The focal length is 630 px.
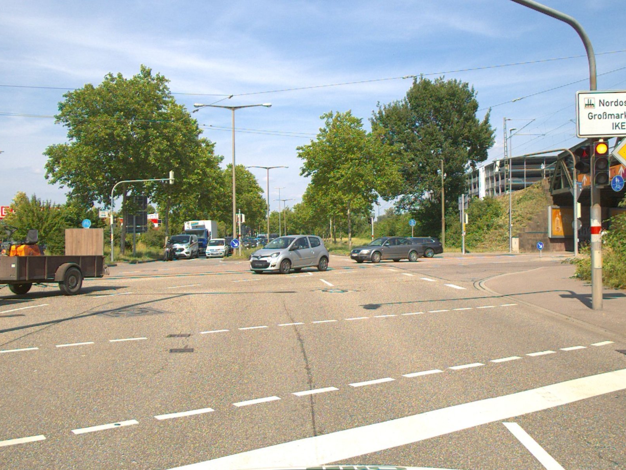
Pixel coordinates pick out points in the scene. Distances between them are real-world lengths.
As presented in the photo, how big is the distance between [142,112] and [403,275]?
29.3 meters

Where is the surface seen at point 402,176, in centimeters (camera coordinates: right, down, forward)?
(922, -576, 6499)

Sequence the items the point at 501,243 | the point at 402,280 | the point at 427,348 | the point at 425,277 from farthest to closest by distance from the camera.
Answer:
the point at 501,243 > the point at 425,277 > the point at 402,280 > the point at 427,348

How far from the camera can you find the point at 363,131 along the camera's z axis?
63431 millimetres

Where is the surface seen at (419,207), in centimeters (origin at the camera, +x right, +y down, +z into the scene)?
(1182, -289, 7000)

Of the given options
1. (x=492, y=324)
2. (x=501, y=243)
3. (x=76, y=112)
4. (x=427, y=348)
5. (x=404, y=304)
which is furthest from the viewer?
(x=501, y=243)

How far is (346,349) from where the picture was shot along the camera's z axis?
27.6ft

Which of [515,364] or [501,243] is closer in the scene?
[515,364]

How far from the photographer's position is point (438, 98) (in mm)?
63374

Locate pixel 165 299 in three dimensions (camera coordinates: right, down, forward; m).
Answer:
(-3.43, 1.42, 14.75)

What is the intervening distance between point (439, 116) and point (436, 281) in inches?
1814

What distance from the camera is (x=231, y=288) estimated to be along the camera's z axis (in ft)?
57.6

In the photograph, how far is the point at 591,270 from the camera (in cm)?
1794

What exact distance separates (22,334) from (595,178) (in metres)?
48.5

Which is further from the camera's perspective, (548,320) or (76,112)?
(76,112)

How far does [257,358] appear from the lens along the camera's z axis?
25.1 ft

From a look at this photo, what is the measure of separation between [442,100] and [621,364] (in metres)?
58.7

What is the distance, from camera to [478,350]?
8238 millimetres

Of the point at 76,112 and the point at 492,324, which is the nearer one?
the point at 492,324

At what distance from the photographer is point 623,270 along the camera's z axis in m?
16.6

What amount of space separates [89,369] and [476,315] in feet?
23.4

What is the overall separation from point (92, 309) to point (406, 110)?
57.4 meters

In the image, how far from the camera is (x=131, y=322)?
10910mm
